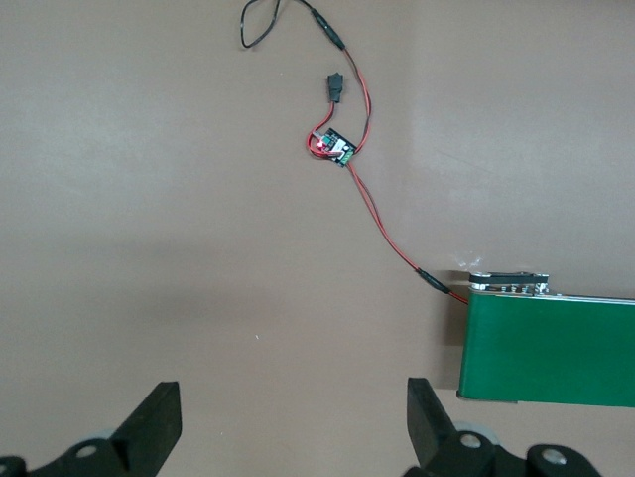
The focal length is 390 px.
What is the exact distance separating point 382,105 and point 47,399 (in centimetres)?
68.9

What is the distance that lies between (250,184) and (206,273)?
0.494 feet

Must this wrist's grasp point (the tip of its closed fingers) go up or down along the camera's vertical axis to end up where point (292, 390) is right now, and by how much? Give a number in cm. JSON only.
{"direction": "down", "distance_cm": 17.0}

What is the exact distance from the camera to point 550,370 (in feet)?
1.733

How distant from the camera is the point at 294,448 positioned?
61.8 cm

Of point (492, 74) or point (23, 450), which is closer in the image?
point (492, 74)

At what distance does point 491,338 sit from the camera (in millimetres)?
527

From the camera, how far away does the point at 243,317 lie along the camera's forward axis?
591 millimetres

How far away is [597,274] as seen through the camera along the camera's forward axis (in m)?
0.584

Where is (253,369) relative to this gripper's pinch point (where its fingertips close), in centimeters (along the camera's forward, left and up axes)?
(43.7, 9.5, -13.5)

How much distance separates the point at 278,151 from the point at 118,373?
16.77 inches

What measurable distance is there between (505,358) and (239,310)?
1.276 feet

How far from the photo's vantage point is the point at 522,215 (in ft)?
1.878

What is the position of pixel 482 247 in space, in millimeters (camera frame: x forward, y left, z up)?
(578, -244, -8)

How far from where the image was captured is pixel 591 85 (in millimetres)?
550

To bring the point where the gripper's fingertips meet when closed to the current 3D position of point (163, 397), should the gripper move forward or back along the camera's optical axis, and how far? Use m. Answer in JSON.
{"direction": "back", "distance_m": 0.030}

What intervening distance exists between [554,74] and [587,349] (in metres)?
0.391

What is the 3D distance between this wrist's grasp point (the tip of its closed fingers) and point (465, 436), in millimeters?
77

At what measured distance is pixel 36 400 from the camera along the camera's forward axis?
60.5cm

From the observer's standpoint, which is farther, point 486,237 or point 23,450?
point 23,450

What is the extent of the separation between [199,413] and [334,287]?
29.7 centimetres

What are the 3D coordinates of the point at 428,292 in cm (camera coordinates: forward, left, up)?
(58.7, -16.4, -7.6)

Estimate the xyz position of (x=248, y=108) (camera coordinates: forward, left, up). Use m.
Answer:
(0.553, 0.104, 0.193)

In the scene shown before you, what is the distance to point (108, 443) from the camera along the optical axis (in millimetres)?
105

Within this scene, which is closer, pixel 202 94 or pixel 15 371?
pixel 202 94
